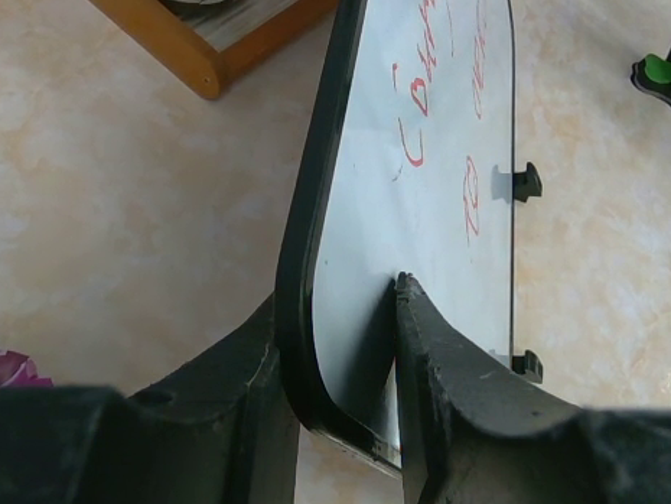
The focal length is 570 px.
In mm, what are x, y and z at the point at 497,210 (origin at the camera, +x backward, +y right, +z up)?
(-355, 102, 27)

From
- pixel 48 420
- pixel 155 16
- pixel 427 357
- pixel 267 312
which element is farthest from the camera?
pixel 155 16

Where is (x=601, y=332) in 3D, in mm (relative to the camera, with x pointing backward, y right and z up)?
(-427, 201, -61)

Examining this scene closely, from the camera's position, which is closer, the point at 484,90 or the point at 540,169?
the point at 484,90

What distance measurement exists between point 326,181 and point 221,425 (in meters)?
0.06

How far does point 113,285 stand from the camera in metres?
0.33

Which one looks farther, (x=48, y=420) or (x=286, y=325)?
(x=286, y=325)

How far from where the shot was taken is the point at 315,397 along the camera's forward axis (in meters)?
0.11

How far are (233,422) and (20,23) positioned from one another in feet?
1.35

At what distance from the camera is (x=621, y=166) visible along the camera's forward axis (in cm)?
50.6

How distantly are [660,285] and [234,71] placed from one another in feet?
1.25

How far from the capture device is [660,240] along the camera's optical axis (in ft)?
1.59

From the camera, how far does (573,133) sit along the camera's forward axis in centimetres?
50.4

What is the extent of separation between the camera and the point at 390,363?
14.2 centimetres

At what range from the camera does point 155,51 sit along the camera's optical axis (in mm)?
392

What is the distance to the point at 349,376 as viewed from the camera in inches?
4.66

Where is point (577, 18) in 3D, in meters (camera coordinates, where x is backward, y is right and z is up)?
(-0.577, 0.257, 0.248)

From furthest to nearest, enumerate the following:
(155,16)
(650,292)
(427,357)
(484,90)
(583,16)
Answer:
(583,16) → (650,292) → (155,16) → (484,90) → (427,357)

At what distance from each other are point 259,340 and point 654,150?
546 millimetres

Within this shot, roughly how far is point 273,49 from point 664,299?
373mm

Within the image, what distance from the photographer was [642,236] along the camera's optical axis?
480 mm

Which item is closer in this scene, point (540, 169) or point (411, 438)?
point (411, 438)
